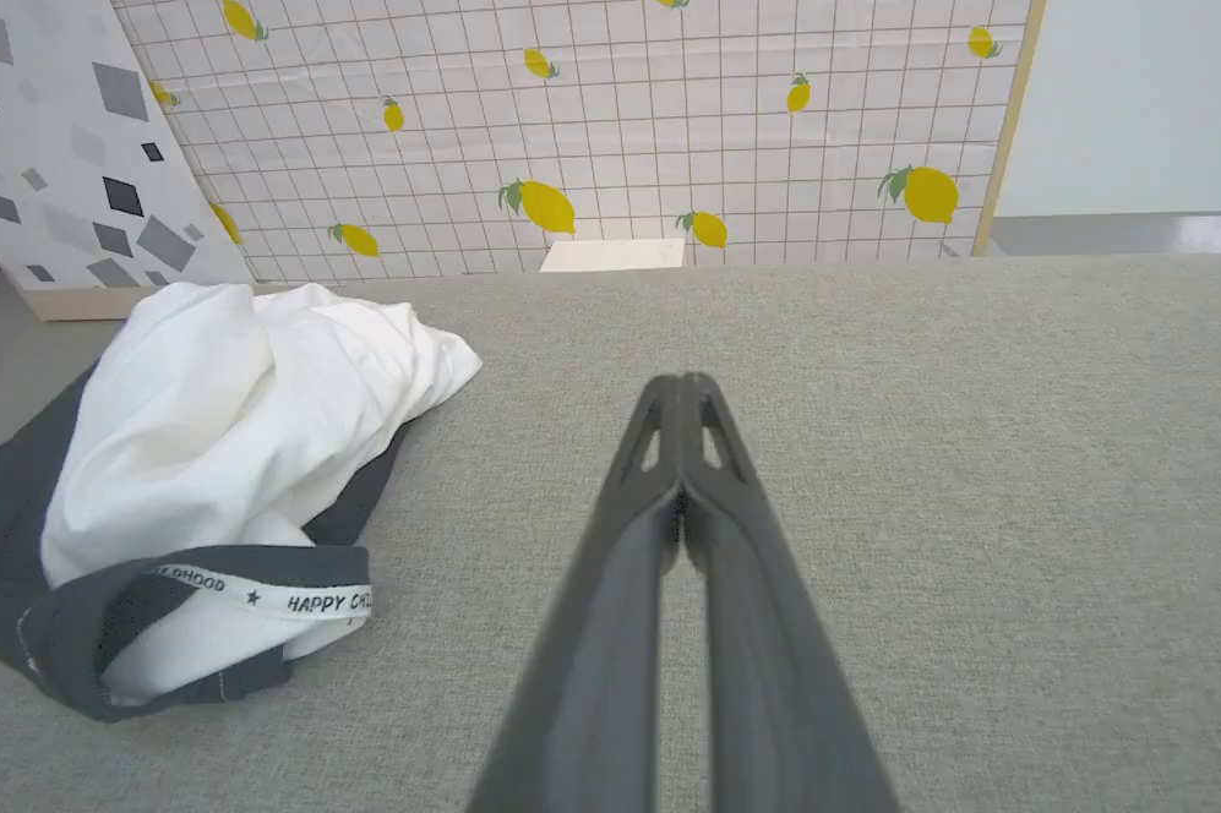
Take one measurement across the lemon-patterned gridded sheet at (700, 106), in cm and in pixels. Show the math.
Actual size: about 125.0 cm
Edges: (164, 106), (1007, 106)
Size in pixels = 1007 - 164 = 843 px
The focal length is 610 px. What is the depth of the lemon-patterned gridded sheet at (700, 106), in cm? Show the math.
Distance = focal length * actual size / size in pixels = 610 * 125.0 / 843 = 90.5 cm
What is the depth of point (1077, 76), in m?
0.956
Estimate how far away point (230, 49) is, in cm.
86.0
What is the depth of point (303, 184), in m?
0.985
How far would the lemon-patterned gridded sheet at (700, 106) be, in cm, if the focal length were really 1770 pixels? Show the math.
Distance = focal length * actual size / size in pixels = 1770 * 125.0 / 843 = 262.5 cm
